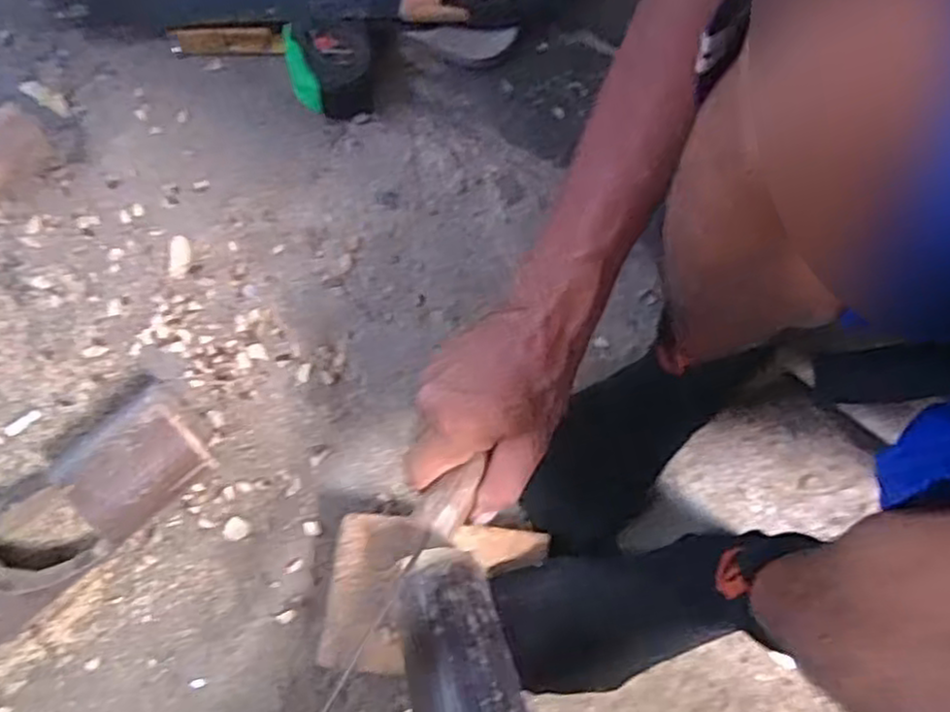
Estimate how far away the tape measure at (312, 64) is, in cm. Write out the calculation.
Opposite edges: (176, 50), (374, 50)
Physical span: about 17.7 cm
Apparent span = 374 - 176 = 198 px
Focal length: about 700 px
Depth = focal length * physical span / apparent span = 700 * 17.7 / 198 = 62.6 cm
